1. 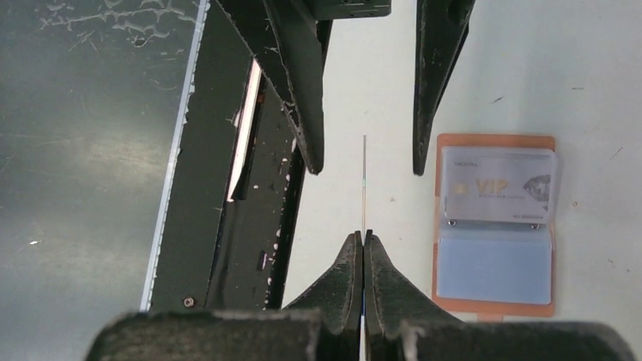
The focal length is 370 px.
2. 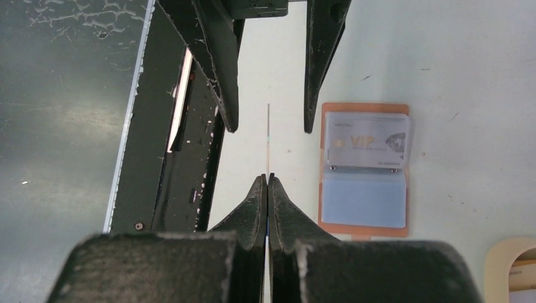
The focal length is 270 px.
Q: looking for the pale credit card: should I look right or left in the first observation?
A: Right
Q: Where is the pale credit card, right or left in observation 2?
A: Right
